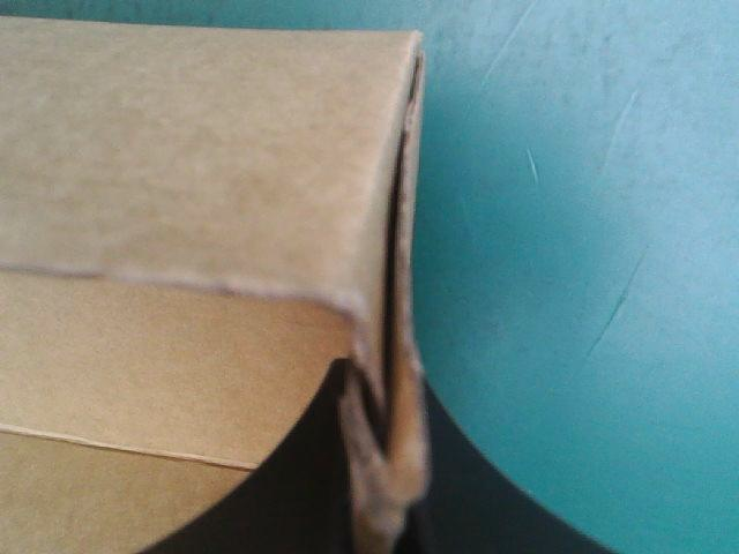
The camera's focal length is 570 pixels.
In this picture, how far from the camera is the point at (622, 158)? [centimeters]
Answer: 18.1 centimeters
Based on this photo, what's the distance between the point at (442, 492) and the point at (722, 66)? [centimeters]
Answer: 15.9 centimeters
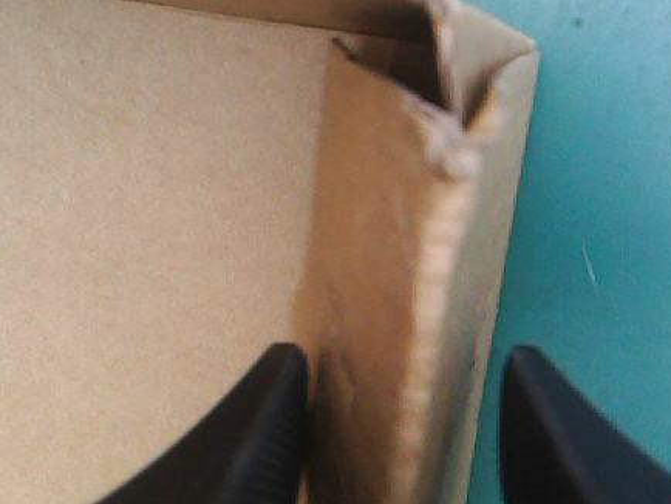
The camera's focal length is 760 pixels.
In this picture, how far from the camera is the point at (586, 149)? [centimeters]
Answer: 16.6 centimeters
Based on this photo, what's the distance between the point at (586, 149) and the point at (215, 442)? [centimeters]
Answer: 11.1 centimeters
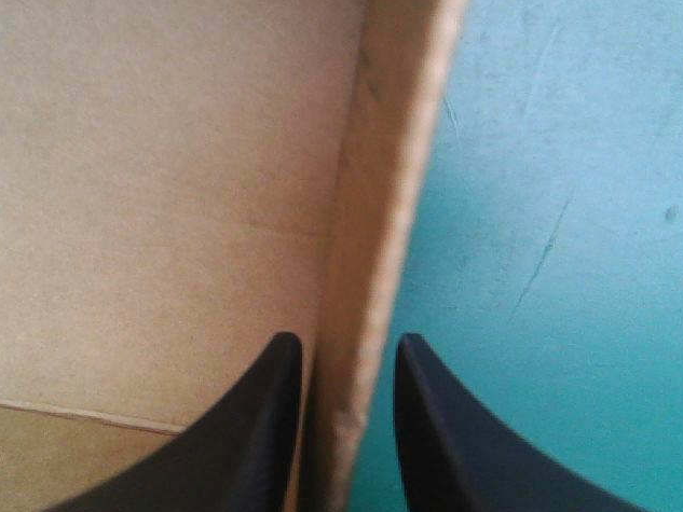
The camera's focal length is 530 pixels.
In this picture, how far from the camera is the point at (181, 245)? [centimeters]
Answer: 17.3 centimeters
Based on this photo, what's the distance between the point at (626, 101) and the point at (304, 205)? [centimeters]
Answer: 10.0 centimeters
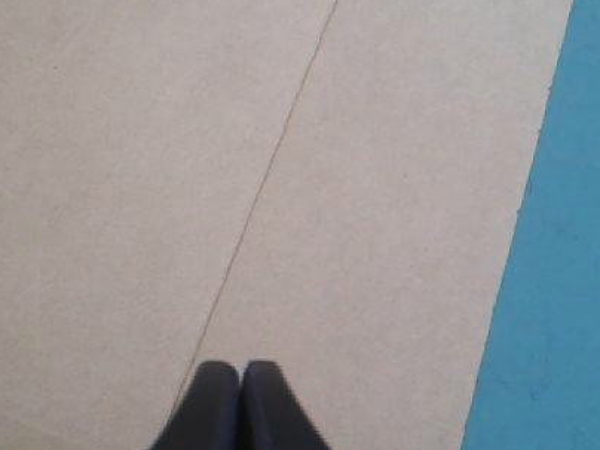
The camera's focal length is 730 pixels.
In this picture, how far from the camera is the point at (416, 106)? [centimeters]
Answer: 31.5 centimeters
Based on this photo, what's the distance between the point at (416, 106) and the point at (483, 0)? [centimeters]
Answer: 6.4 centimeters
